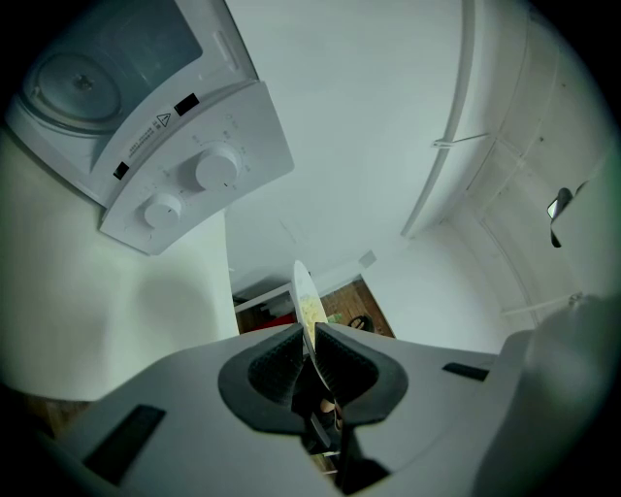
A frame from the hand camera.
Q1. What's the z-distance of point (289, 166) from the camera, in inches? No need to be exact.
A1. Roughly 6 in from the viewpoint.

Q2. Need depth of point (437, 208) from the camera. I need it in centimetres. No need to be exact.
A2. Approximately 150 cm.

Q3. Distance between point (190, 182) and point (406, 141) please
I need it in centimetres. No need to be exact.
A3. It comes to 102 cm.

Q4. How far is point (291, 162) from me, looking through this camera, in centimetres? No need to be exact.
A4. Somewhere near 15 cm.

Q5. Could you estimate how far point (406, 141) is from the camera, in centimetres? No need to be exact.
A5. Somewhere near 64 cm.

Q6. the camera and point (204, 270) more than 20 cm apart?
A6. Yes

